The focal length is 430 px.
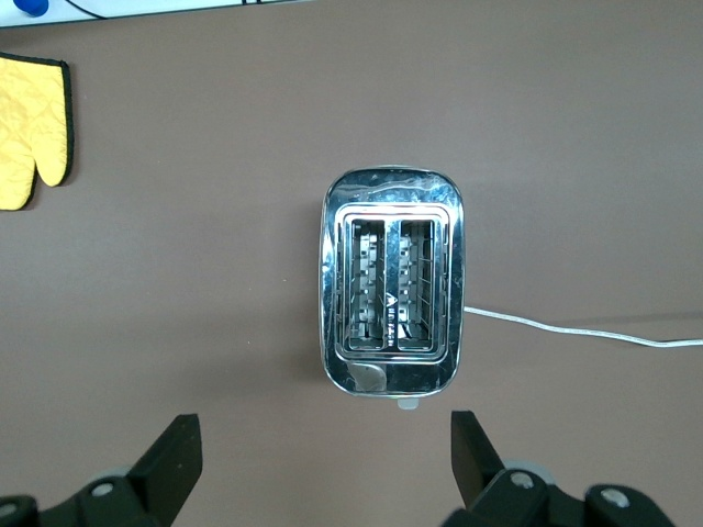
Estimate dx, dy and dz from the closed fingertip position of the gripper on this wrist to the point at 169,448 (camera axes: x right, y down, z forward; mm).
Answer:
(-44, -5, -38)

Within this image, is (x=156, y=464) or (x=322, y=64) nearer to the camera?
(x=156, y=464)

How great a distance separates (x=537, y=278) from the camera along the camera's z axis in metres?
0.62

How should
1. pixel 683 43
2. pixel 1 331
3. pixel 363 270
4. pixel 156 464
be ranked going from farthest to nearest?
pixel 1 331
pixel 683 43
pixel 363 270
pixel 156 464

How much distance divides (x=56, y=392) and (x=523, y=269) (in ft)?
2.41

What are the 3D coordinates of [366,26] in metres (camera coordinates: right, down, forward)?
(0.018, -0.347, 0.615)

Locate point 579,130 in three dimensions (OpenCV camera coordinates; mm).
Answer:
(328, -197, 614)

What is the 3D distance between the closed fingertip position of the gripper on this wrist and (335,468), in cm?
54.5

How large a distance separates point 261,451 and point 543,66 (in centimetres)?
71.0

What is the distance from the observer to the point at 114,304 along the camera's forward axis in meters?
0.64

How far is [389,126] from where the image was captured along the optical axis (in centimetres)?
62.1

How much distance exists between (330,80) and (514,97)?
27.0cm

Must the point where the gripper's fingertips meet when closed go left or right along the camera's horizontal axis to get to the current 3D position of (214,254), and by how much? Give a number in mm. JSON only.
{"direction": "left", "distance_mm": 198}

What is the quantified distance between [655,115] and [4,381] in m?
1.05

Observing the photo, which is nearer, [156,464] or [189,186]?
[156,464]

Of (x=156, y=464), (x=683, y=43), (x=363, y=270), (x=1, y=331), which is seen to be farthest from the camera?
(x=1, y=331)

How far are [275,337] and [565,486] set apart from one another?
495 millimetres

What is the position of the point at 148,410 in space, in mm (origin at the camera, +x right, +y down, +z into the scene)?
(-316, 223, 650)

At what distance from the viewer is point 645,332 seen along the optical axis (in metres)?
0.62

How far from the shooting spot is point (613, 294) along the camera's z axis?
623 millimetres

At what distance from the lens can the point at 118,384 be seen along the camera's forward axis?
649 millimetres

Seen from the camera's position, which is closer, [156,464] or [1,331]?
[156,464]

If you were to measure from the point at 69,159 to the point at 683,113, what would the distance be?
0.90m

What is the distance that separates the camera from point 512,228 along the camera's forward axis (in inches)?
24.52

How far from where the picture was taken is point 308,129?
62.5 centimetres

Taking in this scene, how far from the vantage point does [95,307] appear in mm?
644

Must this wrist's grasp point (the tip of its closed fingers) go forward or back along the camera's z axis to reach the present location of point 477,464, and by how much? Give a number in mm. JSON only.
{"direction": "back", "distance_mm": 48}
